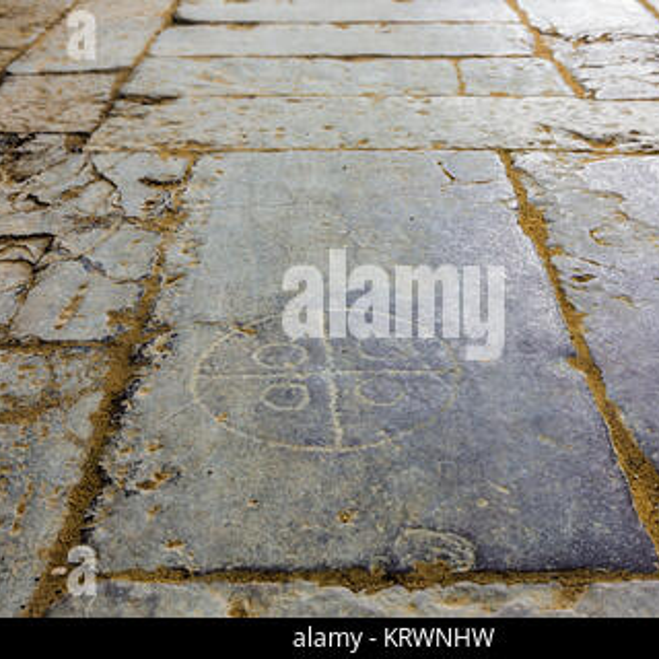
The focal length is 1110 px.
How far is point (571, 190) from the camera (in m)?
2.480
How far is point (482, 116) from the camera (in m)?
2.863
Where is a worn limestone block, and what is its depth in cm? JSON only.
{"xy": [435, 128], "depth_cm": 278.7}
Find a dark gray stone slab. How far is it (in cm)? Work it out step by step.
Position in the image: (359, 404)
Opposite edges: (161, 342), (614, 462)
Apparent size = √((614 - 161)² + (462 - 342)²) = 469 px
True size ≈ 77.4 cm
Depth = focal length × true size / apparent size = 1110 × 77.4 / 469 = 183.2 cm
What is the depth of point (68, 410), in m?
1.842
